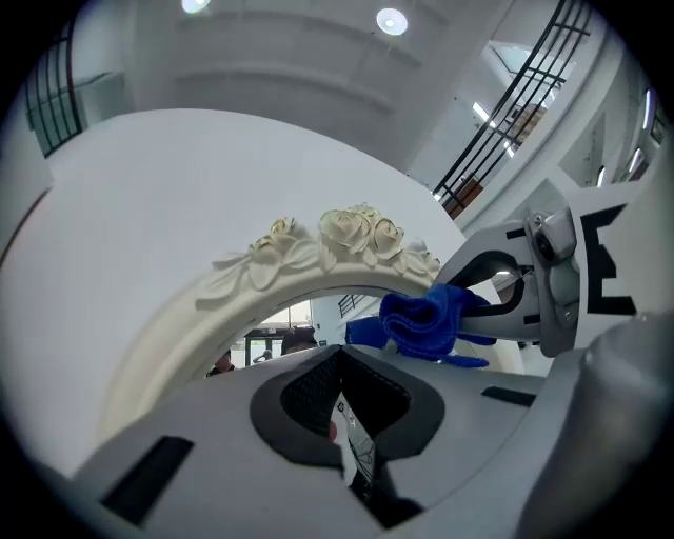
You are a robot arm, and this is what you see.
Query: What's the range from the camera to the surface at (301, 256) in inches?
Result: 5.3 inches
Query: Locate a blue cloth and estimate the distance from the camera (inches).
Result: (428, 322), 4.2 inches
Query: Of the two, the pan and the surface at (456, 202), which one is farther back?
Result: I don't see a pan.
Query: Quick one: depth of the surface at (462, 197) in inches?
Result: 82.1 inches
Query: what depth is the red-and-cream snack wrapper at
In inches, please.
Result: I can't spot any red-and-cream snack wrapper.
